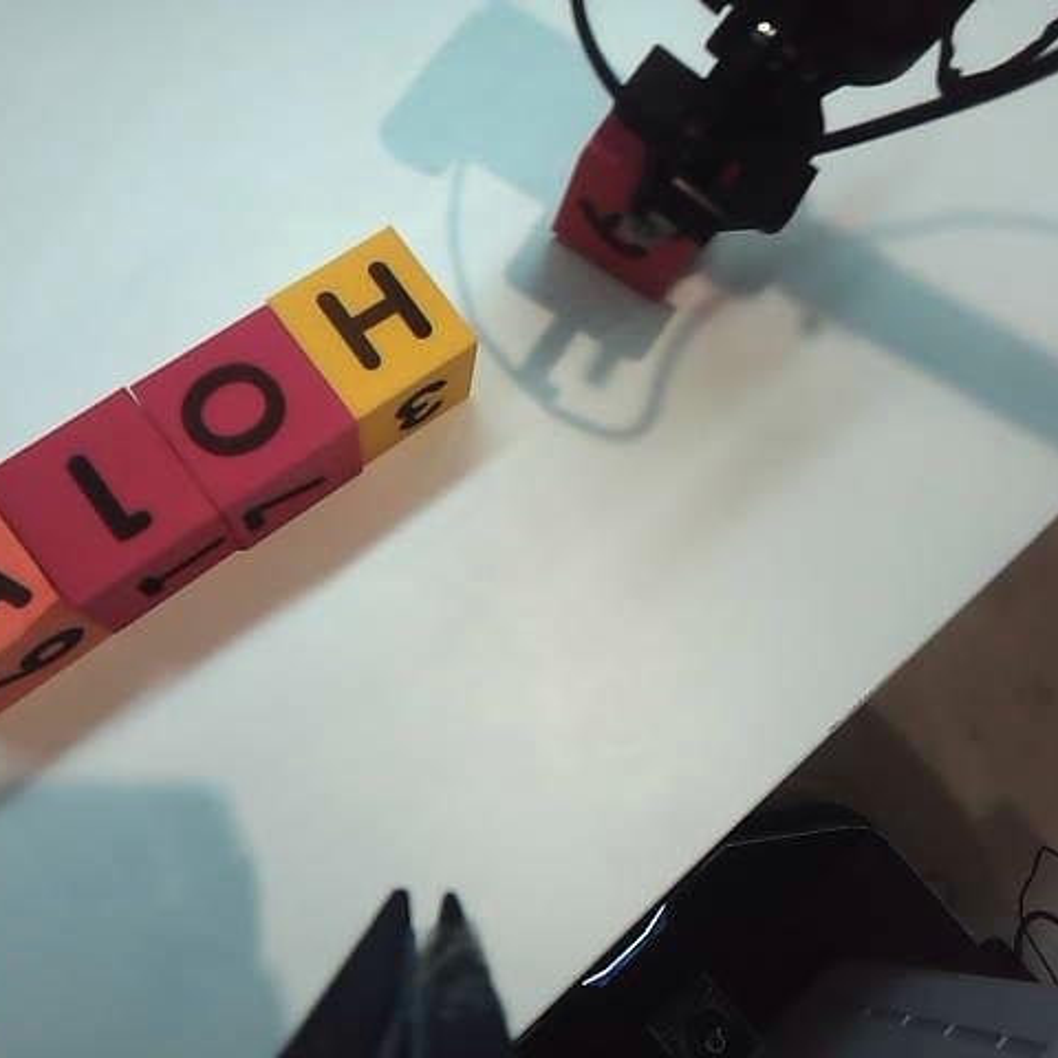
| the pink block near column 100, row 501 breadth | 0.047 m |
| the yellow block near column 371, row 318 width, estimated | 0.045 m |
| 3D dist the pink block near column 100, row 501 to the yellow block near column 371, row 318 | 0.095 m |
